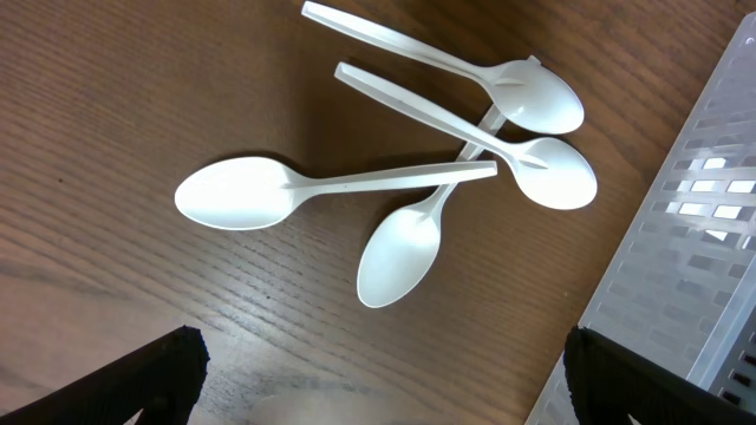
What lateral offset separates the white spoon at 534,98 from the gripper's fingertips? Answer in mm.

86 mm to the right

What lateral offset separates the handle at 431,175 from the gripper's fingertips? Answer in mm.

28 mm to the right

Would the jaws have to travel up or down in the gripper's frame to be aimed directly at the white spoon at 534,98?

Up

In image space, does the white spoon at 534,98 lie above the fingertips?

Yes

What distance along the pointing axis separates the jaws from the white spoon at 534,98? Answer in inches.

Roughly 5.8 in

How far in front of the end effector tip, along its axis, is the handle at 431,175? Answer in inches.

Roughly 4.9 in

